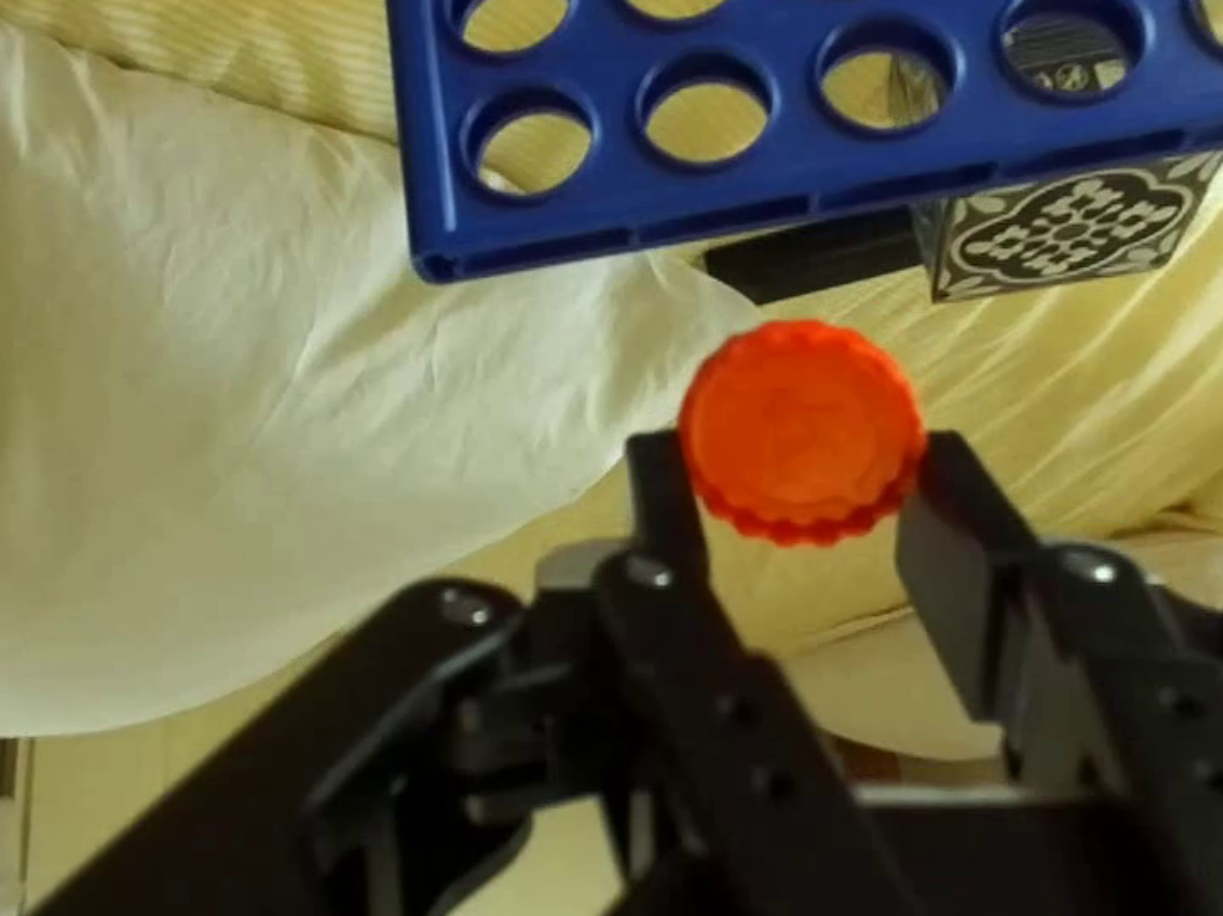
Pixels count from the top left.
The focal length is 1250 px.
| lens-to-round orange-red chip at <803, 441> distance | 15.7 cm. |
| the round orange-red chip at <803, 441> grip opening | 3.0 cm. |
